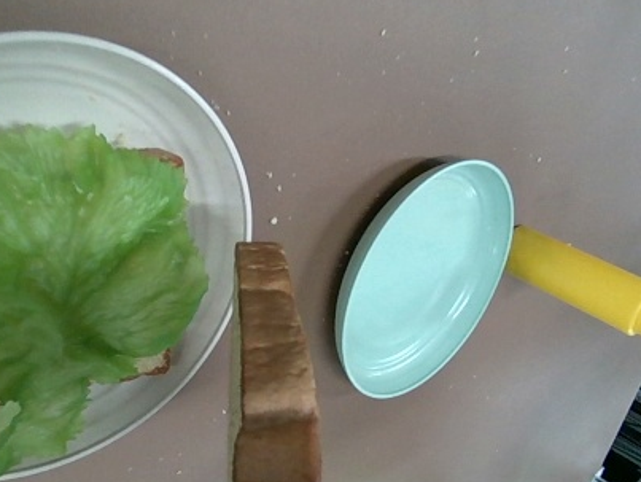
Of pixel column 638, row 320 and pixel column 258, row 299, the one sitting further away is pixel column 638, row 320.
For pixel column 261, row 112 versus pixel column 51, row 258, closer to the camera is pixel column 51, row 258.
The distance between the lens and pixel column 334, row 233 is 0.41 meters.
